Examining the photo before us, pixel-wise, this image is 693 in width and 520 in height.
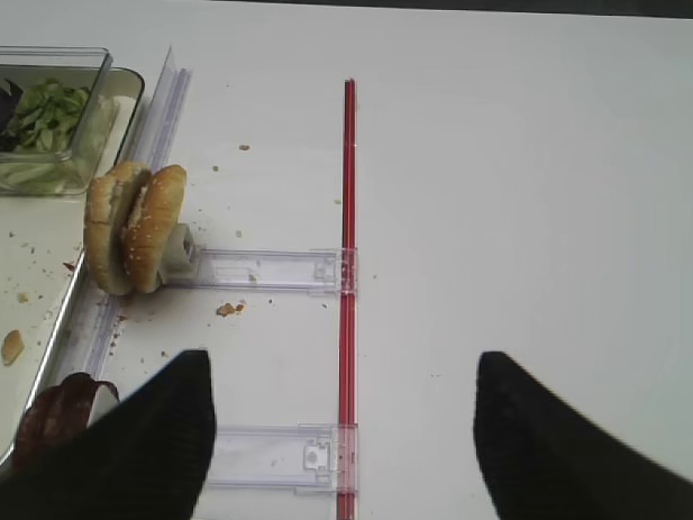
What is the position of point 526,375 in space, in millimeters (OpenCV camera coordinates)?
(34, 22, 104)

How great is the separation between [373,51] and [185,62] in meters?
0.190

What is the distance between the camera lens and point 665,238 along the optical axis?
434mm

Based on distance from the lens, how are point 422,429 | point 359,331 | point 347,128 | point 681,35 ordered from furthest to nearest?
point 681,35 > point 347,128 > point 359,331 > point 422,429

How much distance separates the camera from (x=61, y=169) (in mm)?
418

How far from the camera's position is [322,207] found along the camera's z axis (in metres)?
0.440

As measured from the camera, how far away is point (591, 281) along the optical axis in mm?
410

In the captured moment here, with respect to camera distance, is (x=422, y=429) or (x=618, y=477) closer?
(x=618, y=477)

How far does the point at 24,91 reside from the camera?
1.557 ft

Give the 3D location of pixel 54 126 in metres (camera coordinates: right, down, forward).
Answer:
(-0.242, -0.111, 0.455)

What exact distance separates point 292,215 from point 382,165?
0.307 ft

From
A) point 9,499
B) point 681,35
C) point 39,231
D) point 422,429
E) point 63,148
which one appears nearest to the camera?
point 9,499

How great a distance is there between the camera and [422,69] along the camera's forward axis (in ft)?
1.797

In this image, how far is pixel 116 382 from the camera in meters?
0.351

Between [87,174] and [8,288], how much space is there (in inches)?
4.17

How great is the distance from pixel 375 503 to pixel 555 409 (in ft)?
0.830

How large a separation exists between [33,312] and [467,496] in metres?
0.303

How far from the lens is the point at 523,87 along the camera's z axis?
1.752 ft

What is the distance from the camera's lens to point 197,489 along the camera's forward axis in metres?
0.109

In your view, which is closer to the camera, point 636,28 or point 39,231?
point 39,231

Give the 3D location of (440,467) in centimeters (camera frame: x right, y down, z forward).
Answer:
(5.6, 12.2, 33.0)

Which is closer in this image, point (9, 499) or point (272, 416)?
point (9, 499)

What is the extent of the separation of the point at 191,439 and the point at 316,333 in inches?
10.75
